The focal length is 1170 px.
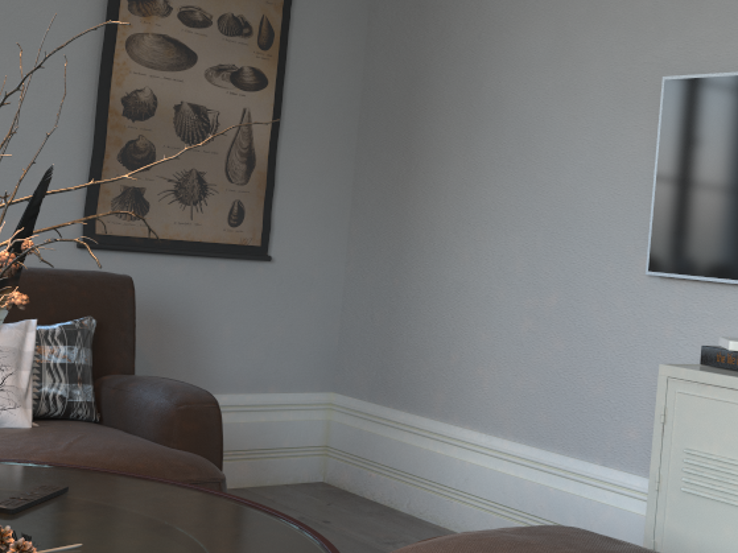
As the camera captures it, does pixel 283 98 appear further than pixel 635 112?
Yes

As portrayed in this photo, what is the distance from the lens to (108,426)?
11.0ft

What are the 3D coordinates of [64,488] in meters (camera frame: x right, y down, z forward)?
(-0.56, 0.39, 2.19)

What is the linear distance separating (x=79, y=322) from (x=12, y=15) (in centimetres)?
120

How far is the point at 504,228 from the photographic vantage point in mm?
4094

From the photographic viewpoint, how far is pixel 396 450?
4.44 meters

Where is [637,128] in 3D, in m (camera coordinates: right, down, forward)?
(0.84, -0.47, 3.64)

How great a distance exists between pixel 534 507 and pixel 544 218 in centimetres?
96

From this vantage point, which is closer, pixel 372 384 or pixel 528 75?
pixel 528 75

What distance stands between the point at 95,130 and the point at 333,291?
123cm

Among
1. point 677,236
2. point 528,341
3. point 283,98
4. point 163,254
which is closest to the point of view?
point 677,236

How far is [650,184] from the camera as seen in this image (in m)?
3.59

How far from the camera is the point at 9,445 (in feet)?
9.23

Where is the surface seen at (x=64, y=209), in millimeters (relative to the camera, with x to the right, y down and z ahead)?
(-1053, -234, 4074)

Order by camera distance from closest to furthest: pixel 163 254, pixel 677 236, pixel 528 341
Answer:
pixel 677 236 → pixel 528 341 → pixel 163 254

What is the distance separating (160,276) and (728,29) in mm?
2172

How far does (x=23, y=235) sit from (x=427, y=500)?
2.73 meters

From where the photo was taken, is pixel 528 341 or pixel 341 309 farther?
pixel 341 309

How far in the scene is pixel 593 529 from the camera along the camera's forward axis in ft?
12.0

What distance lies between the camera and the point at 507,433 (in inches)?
159

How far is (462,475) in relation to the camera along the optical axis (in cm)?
414

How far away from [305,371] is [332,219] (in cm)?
62

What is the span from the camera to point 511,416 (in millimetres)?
4029
